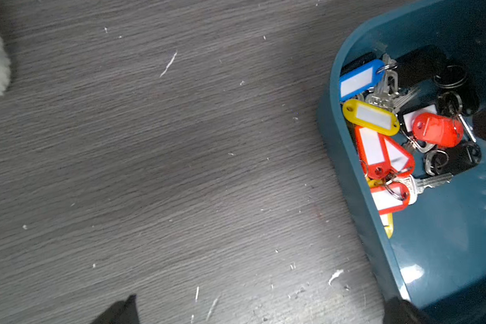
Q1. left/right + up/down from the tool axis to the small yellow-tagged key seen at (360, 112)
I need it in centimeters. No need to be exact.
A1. right: 9 centimeters, up: 2 centimeters

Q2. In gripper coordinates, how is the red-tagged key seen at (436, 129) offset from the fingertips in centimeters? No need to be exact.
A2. right: 15 centimeters, up: 1 centimeter, forward: 15 centimeters

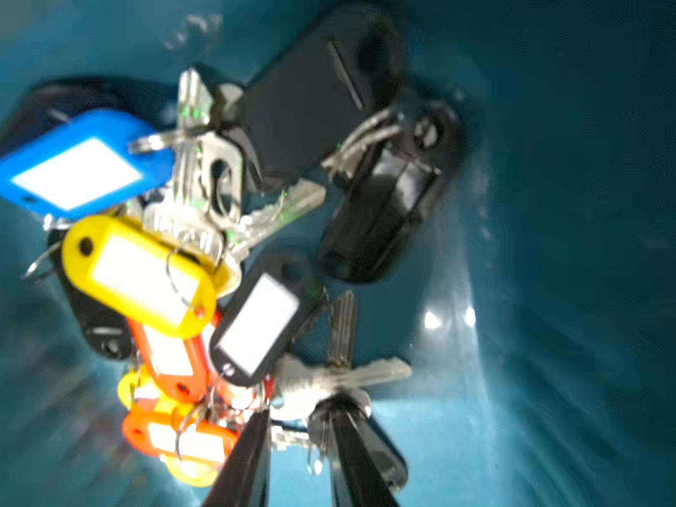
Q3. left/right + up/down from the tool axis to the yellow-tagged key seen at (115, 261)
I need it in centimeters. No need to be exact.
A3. left: 6 centimeters, up: 5 centimeters

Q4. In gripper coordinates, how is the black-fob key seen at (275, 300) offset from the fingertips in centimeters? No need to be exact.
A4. left: 1 centimeter, up: 4 centimeters, forward: 1 centimeter

